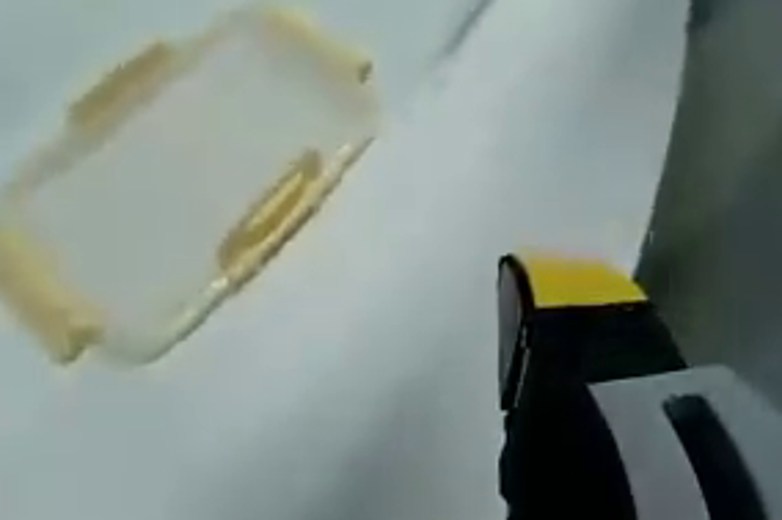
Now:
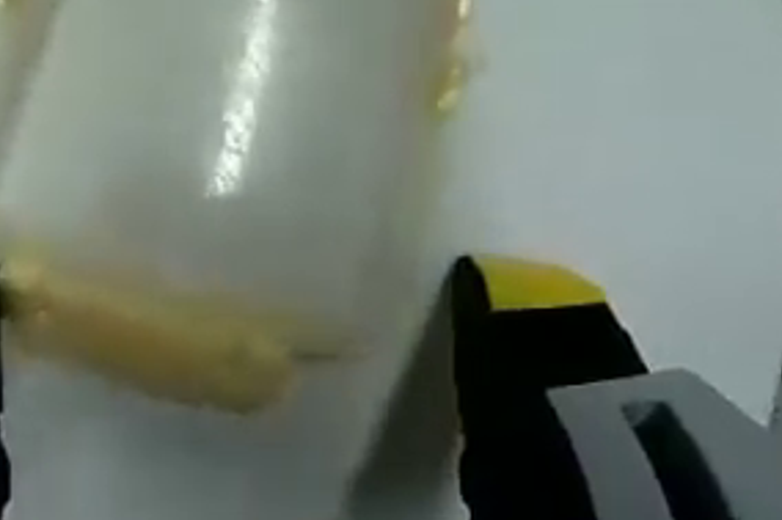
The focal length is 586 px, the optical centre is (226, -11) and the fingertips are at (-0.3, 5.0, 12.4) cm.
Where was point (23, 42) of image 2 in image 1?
[65, 150]
